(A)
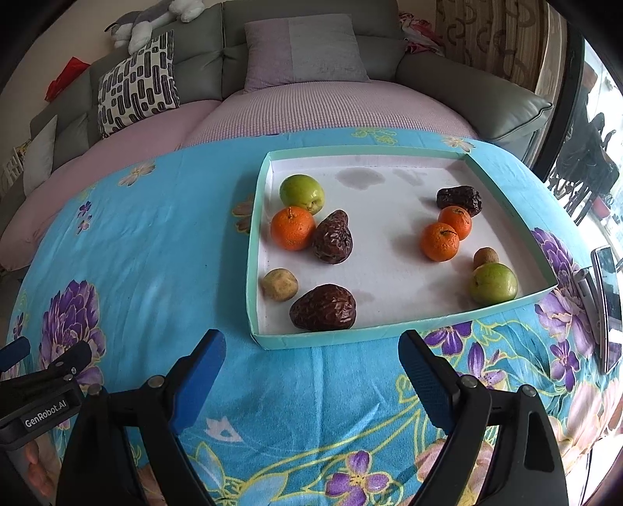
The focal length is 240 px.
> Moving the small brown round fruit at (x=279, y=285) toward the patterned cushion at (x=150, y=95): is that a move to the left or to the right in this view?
left
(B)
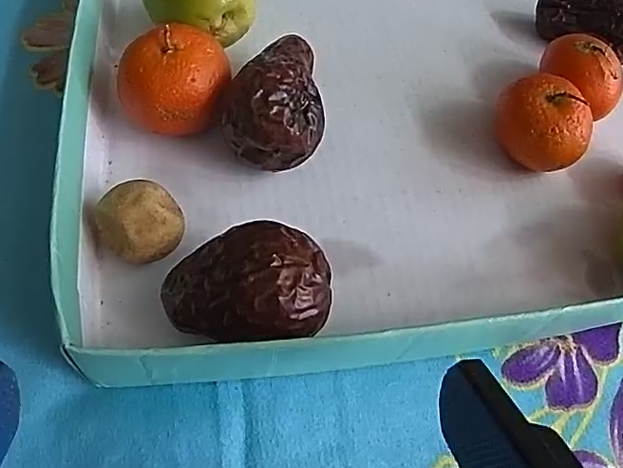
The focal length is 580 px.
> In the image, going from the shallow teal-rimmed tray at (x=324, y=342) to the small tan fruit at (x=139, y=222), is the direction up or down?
up
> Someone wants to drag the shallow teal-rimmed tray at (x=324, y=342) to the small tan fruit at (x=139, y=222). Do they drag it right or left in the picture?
left
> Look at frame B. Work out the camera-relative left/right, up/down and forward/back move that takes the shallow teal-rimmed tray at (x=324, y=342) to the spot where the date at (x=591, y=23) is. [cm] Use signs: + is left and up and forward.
-13.7, 11.2, 7.5
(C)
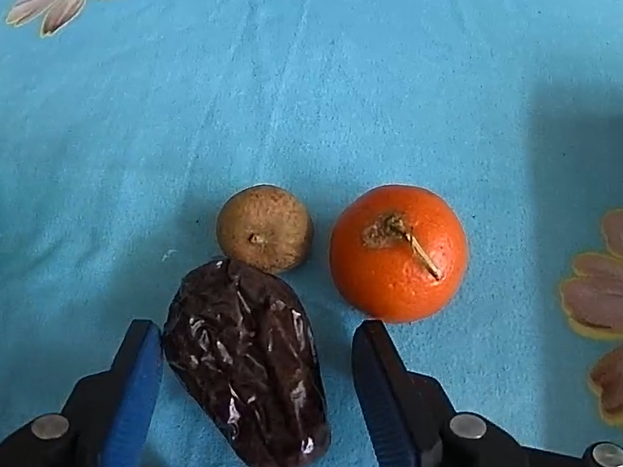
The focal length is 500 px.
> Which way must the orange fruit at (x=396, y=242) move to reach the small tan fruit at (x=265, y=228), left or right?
left
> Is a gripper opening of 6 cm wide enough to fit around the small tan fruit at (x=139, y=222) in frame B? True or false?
True.
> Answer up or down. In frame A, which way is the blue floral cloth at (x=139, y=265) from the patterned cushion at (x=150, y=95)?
down
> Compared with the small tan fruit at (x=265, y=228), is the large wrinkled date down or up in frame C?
down
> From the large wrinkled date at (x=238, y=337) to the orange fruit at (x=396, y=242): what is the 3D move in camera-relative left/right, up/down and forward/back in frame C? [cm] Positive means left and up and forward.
-3.6, 2.0, 0.5
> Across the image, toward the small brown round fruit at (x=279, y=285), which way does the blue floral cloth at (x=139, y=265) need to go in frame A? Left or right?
right
